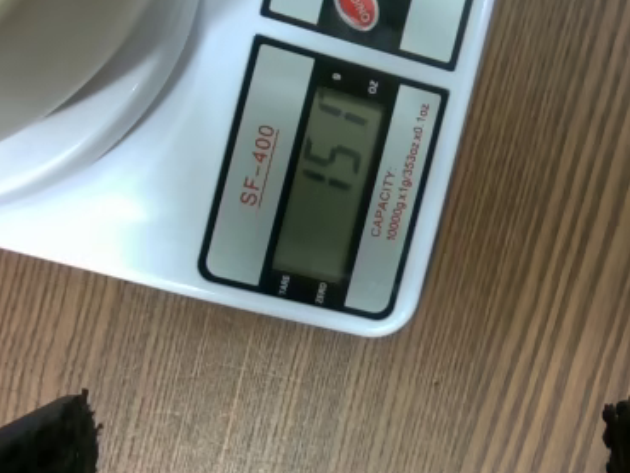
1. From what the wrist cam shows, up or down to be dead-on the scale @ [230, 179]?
Up
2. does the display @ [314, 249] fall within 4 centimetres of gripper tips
Nope
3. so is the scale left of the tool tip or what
Yep
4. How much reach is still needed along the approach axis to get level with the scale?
About 7.1 centimetres
